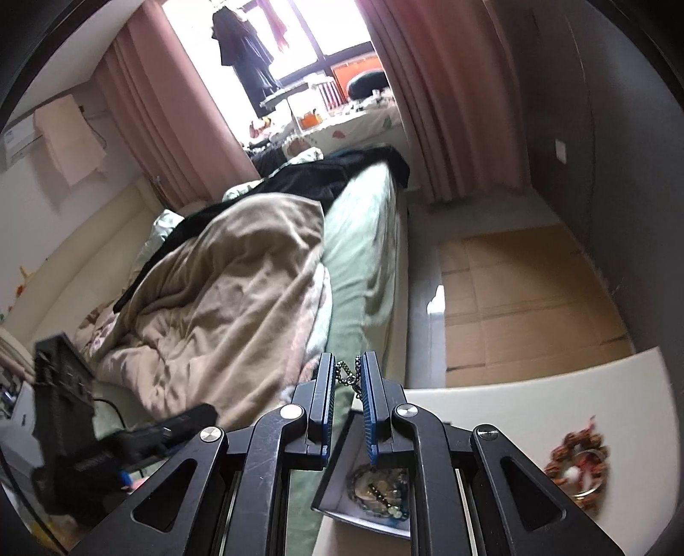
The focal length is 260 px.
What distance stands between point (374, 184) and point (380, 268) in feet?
1.35

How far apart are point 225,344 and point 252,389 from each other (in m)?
0.10

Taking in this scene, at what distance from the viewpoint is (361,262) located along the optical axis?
0.56 metres

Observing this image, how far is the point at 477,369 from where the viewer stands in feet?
2.30

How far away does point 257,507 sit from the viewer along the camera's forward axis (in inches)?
1.64

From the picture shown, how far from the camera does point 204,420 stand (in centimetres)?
13.4

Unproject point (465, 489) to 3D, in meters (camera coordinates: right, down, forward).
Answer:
(0.036, 0.059, 0.057)

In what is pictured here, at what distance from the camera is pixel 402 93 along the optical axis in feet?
3.26

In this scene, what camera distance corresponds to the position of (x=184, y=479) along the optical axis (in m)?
0.05

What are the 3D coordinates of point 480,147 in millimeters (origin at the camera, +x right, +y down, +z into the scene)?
(722, -784, 1117)

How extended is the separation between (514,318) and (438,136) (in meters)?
0.97

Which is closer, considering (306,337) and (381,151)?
(306,337)

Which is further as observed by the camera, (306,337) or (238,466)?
(306,337)

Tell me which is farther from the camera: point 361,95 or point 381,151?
point 361,95

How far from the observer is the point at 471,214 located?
1.25 m

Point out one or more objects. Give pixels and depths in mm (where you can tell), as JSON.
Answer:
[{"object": "brown bracelet", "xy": [574, 466]}, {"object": "thin metal chain", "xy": [347, 371]}, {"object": "box", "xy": [342, 478], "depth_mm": 227}]

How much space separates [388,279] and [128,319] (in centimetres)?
81.3

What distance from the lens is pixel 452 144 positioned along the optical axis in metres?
1.13
